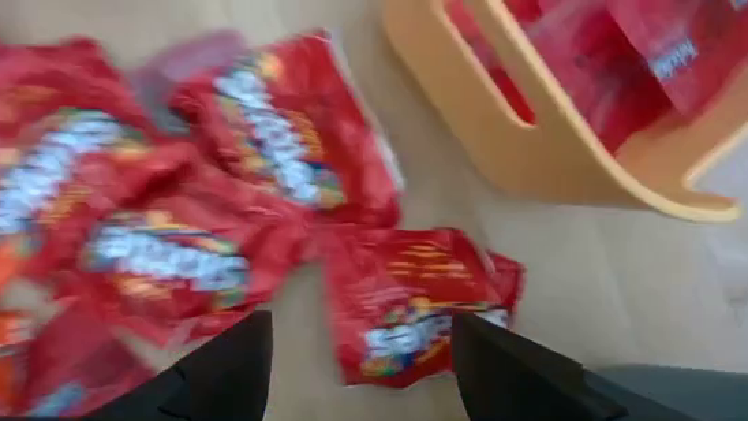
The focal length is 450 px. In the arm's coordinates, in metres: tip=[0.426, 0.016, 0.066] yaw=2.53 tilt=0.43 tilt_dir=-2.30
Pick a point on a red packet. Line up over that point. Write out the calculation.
Red packet: pixel (422, 315)
Where the gripper would land: (343, 309)
Error right in the picture ≈ 0.030 m
Error up in the picture ≈ -0.002 m
Picture right, in the arm's axes = (cos(yaw), sin(yaw)) = (cos(2.53), sin(2.53)) = (-0.819, 0.574)
Picture up, in the arm's axes = (-sin(yaw), cos(yaw)) = (-0.574, -0.819)
Move = error right × picture right + error up × picture up = 0.030 × (-0.819, 0.574) + (-0.002) × (-0.574, -0.819) = (-0.023, 0.019) m
Target = tip + move = (0.426, 0.016) + (-0.023, 0.019) = (0.403, 0.035) m
Distance to move = √((-0.023)² + 0.019²) = 0.030 m
Lined up before moving (within 0.02 m)? 0.030 ≥ 0.02, so no
